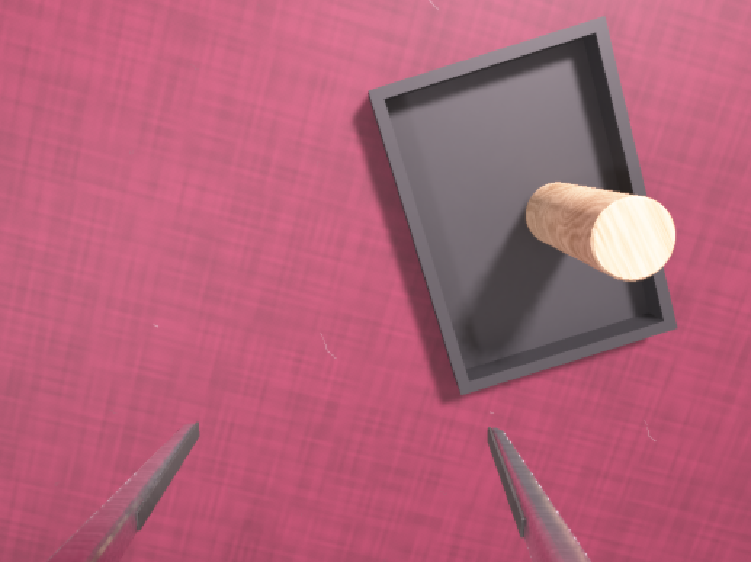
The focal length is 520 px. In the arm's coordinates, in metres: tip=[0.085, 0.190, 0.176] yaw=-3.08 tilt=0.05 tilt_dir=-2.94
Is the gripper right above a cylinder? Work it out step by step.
Cylinder: pixel (603, 228)
Where the gripper would land: (351, 273)
Error right in the image ≈ 0.108 m
Error up in the image ≈ 0.042 m
Image right, in the arm's axes = (cos(yaw), sin(yaw)) = (cos(-3.08), sin(-3.08)) = (-0.998, -0.062)
Image up, in the arm's axes = (-sin(yaw), cos(yaw)) = (0.062, -0.998)
Move = error right × image right + error up × image up = 0.108 × (-0.998, -0.062) + 0.042 × (0.062, -0.998) = (-0.105, -0.049) m
New position = tip + move = (0.085, 0.190) + (-0.105, -0.049) = (-0.020, 0.141) m
Length of the move = √((-0.105)² + (-0.049)²) = 0.116 m
Lined up (within 0.02 m)? 0.116 ≥ 0.02, so no
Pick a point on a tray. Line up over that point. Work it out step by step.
Tray: pixel (488, 189)
Where the gripper would land: (351, 273)
Error right in the image ≈ 0.080 m
Error up in the image ≈ 0.052 m
Image right, in the arm's axes = (cos(yaw), sin(yaw)) = (cos(-3.08), sin(-3.08)) = (-0.998, -0.062)
Image up, in the arm's axes = (-sin(yaw), cos(yaw)) = (0.062, -0.998)
Move = error right × image right + error up × image up = 0.080 × (-0.998, -0.062) + 0.052 × (0.062, -0.998) = (-0.077, -0.057) m
New position = tip + move = (0.085, 0.190) + (-0.077, -0.057) = (0.008, 0.133) m
Length of the move = √((-0.077)² + (-0.057)²) = 0.096 m
Lined up to begin with (within 0.02 m)? 0.096 ≥ 0.02, so no
